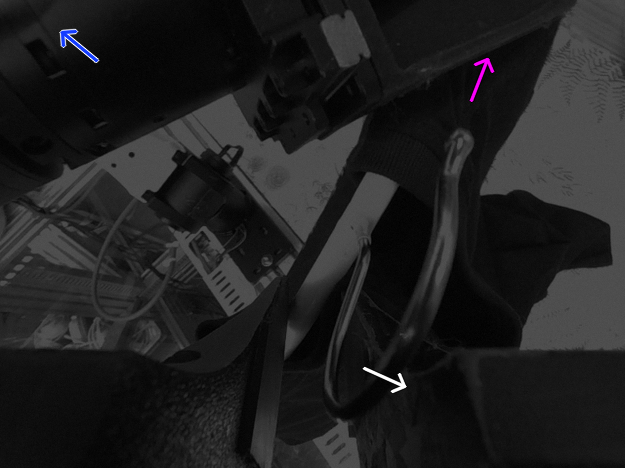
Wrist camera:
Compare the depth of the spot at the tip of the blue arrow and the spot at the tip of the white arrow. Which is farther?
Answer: The spot at the tip of the blue arrow
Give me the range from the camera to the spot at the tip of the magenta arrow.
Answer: 12.2 centimeters
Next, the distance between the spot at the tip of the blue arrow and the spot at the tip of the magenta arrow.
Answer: 11.7 centimeters
